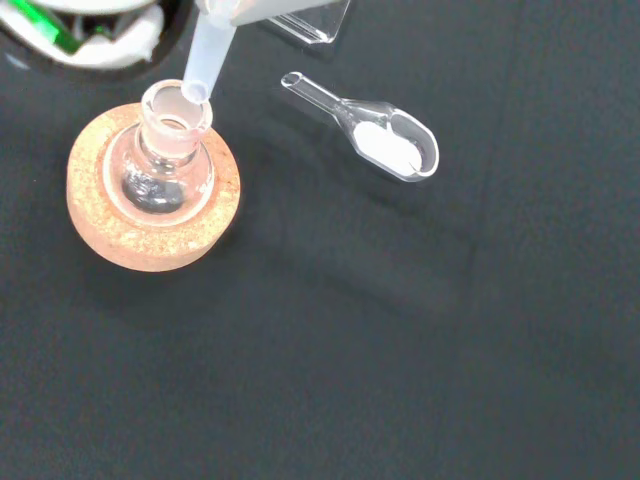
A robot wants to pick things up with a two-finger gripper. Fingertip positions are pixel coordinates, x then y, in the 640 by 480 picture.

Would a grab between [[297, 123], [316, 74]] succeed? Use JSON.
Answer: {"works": false, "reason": "slips"}

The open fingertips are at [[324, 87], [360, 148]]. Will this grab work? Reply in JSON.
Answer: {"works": false, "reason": "slips"}

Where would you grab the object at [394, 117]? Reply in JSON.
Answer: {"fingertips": [[333, 143], [350, 93]]}

